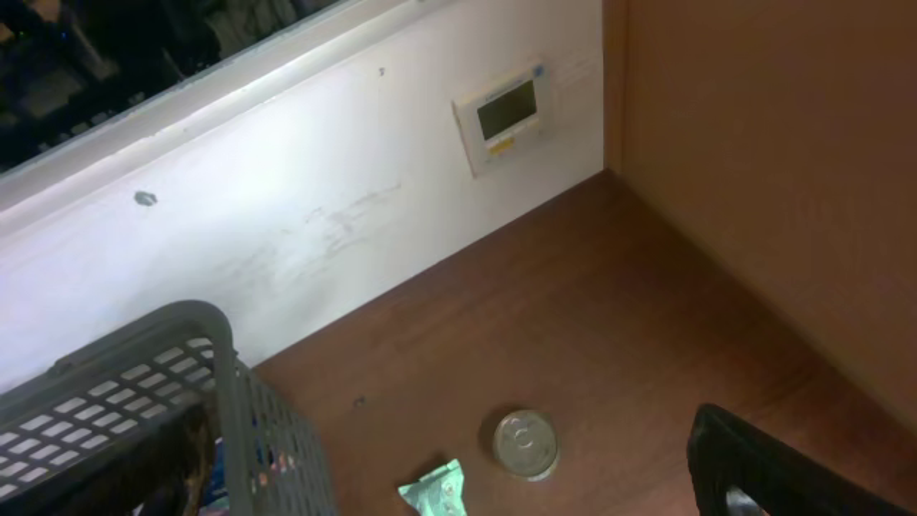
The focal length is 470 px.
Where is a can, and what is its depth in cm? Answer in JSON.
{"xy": [526, 446], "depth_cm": 53.3}
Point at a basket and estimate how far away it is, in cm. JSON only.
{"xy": [154, 367], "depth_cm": 47.3}
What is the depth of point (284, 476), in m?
0.420
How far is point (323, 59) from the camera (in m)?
0.437
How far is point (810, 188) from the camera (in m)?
0.442
